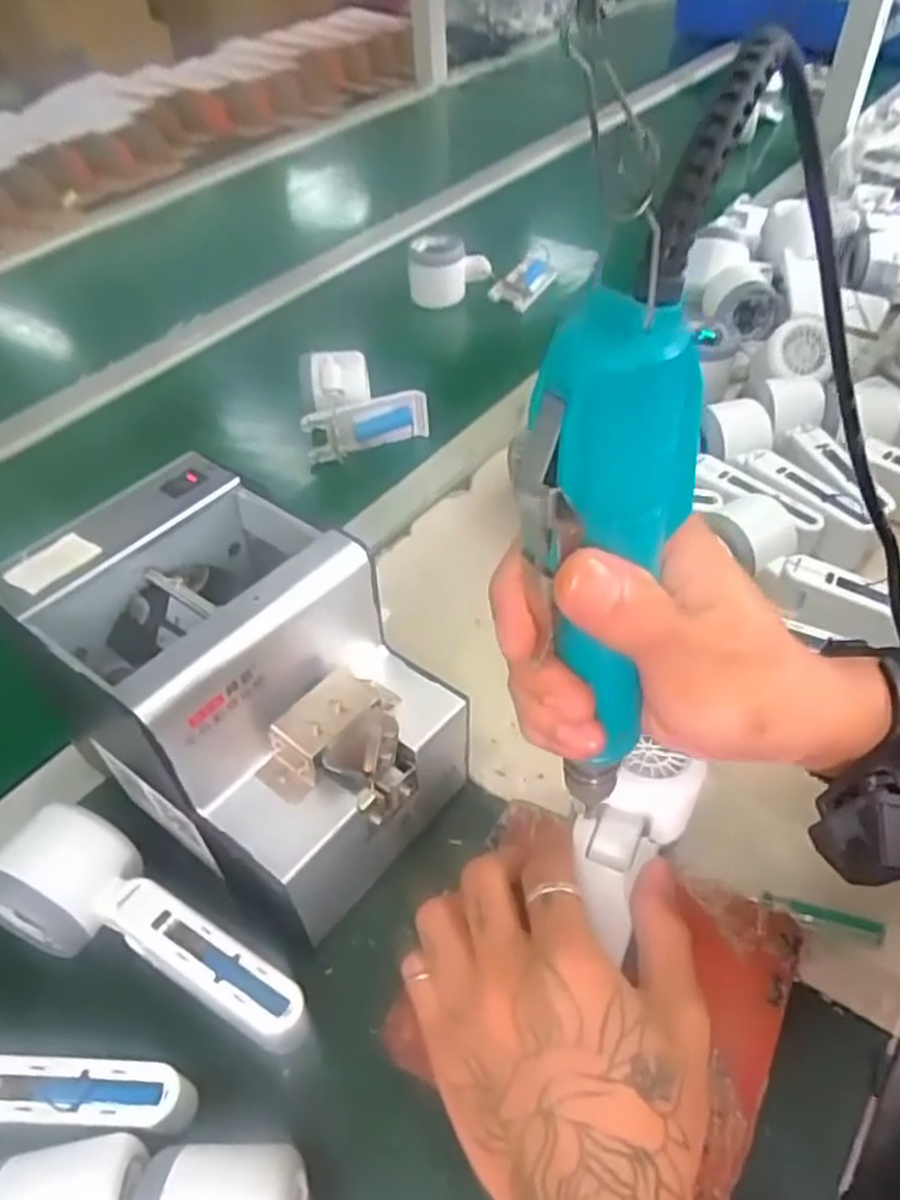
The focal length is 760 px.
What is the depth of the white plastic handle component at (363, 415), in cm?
62.9
